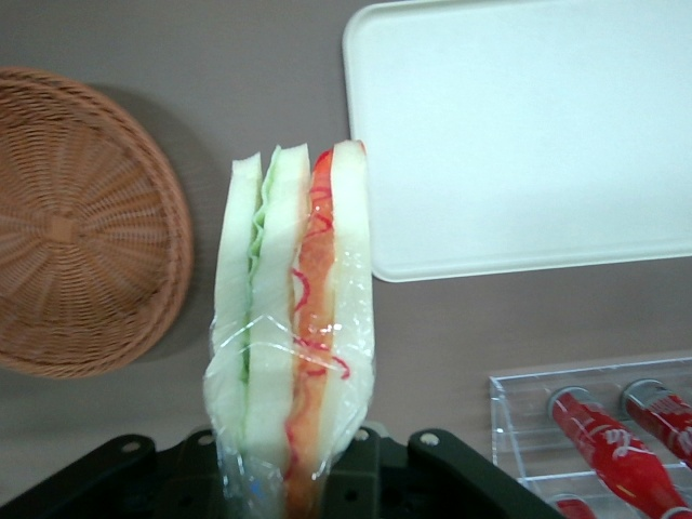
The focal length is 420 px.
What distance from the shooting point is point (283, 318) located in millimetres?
123

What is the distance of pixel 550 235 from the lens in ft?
1.437

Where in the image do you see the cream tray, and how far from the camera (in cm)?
[530, 130], 41.5 cm

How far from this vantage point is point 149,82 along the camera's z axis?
41.3cm

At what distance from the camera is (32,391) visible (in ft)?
1.619

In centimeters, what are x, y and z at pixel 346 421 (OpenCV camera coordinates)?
(-0.1, 4.0, 10.8)

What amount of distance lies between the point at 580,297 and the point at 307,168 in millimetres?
402

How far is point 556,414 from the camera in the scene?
475mm

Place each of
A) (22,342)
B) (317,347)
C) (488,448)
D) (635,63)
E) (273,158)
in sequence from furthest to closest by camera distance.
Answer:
(488,448), (22,342), (635,63), (273,158), (317,347)

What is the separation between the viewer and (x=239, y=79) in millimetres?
411

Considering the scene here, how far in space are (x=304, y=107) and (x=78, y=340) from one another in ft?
1.134

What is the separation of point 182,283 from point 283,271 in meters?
0.301

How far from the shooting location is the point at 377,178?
1.402 feet

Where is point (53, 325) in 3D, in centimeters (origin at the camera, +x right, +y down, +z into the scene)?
(-32.5, 6.7, 45.8)

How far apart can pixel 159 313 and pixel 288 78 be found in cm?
26.3

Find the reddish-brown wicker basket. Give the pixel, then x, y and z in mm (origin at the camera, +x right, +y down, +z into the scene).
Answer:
(77, 223), at (-280, -43, 429)

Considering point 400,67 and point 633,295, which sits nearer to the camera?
point 400,67

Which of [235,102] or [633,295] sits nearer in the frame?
[235,102]

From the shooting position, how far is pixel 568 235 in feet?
1.436
